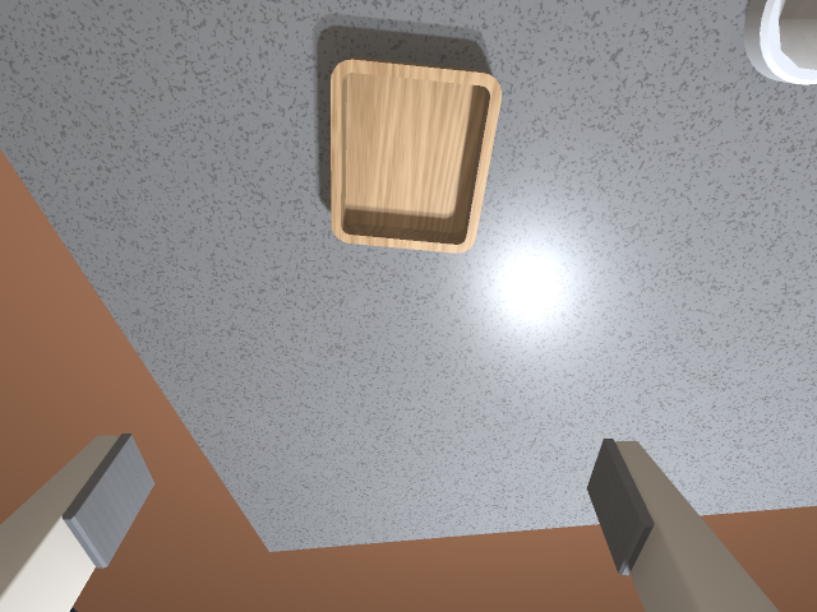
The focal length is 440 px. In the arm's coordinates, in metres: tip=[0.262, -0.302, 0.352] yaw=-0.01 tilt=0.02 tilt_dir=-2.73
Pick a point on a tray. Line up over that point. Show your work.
Tray: at (410, 153)
Where the gripper would land: (407, 153)
Offset right in the picture ≈ 0.002 m
Offset up in the picture ≈ 0.000 m
Picture right, in the arm's axes = (cos(yaw), sin(yaw)) = (cos(-0.01), sin(-0.01)) = (1.000, -0.010)
Picture up, in the arm's axes = (-sin(yaw), cos(yaw)) = (0.010, 1.000)
Move = offset right × picture right + offset up × picture up = 0.002 × (1.000, -0.010) + 0.000 × (0.010, 1.000) = (0.002, 0.000) m
New position = tip + move = (0.262, -0.302) + (0.002, 0.000) = (0.264, -0.302) m
Distance to move = √(0.002² + 0.000²) = 0.002 m
Lined up to begin with (within 0.02 m)? 0.002 < 0.02, so yes
